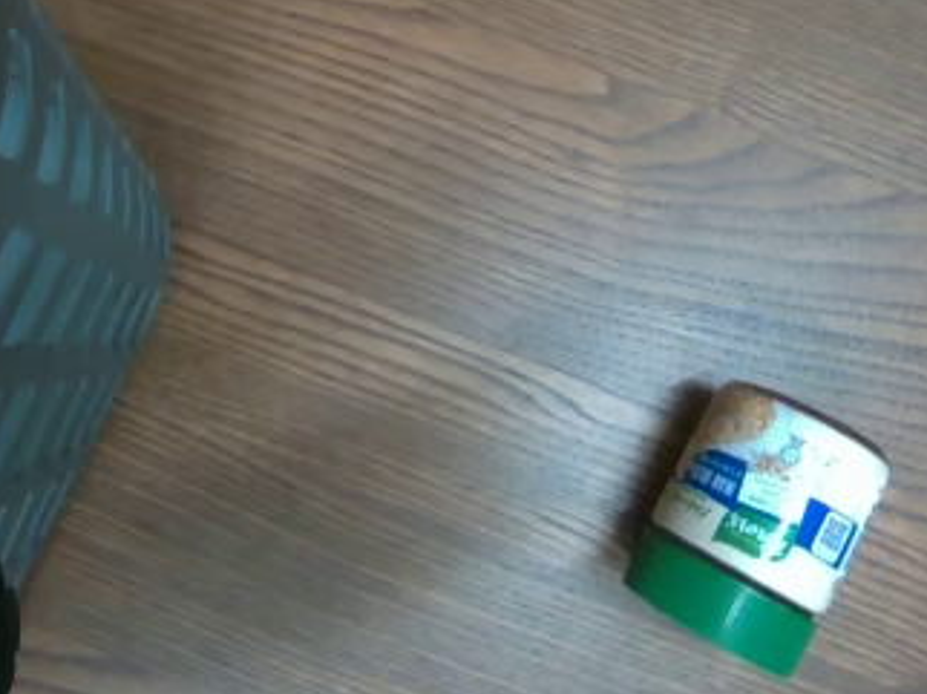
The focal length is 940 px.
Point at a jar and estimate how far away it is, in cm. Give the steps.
Location: (752, 531)
Opposite edges: (702, 634), (813, 412)
Size in the image = √((813 - 702)² + (634 - 412)²) = 248 px
Actual size ≈ 8.2 cm
Distance from the camera = focal length × actual size / size in the image = 940 × 8.2 / 248 = 31.1 cm
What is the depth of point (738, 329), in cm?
38.0
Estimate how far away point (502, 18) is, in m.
0.391
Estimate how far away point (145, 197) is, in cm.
29.4
